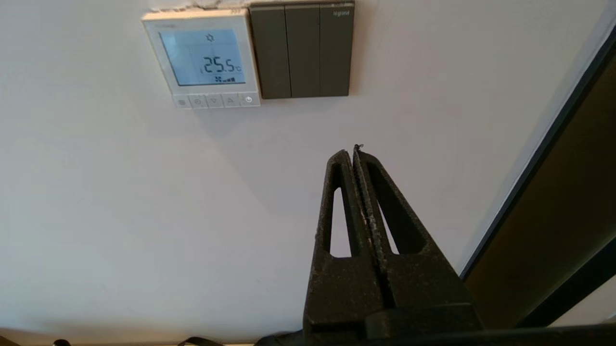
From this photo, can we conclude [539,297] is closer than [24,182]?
No

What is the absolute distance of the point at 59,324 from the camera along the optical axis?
28.12 inches

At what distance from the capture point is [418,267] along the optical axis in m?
0.079

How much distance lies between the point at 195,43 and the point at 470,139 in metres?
0.331

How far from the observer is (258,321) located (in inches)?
28.32

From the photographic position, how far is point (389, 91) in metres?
0.337

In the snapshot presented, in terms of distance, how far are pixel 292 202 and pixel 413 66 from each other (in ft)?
0.794

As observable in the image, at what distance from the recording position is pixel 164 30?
0.906 feet

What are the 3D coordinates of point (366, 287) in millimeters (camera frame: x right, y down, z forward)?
(14, 27, 75)

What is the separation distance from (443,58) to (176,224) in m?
0.430

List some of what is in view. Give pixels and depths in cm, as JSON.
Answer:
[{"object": "wall control panel", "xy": [202, 57], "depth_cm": 29.5}]

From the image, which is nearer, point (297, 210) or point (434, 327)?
point (434, 327)

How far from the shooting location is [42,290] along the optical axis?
0.612m

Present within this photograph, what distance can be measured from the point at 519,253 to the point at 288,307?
0.470m

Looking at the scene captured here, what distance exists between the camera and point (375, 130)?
37.2 centimetres

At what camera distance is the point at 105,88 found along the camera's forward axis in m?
0.328

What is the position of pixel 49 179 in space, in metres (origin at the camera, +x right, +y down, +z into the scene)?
(-0.350, 0.003, 0.414)

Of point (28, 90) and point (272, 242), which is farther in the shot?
point (272, 242)
